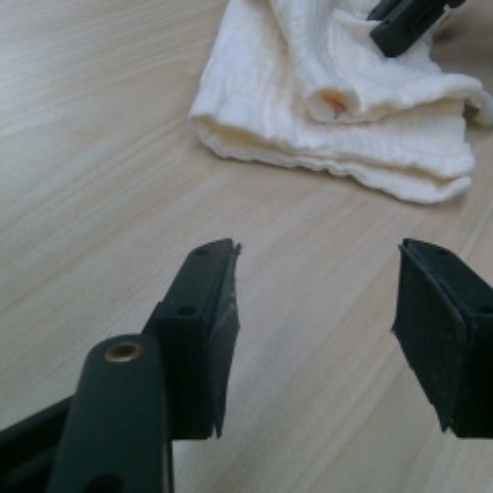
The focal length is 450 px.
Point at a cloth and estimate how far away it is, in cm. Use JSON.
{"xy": [321, 107], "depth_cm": 21.9}
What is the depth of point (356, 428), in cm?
14.6
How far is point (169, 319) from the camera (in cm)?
7.3
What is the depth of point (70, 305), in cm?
15.2
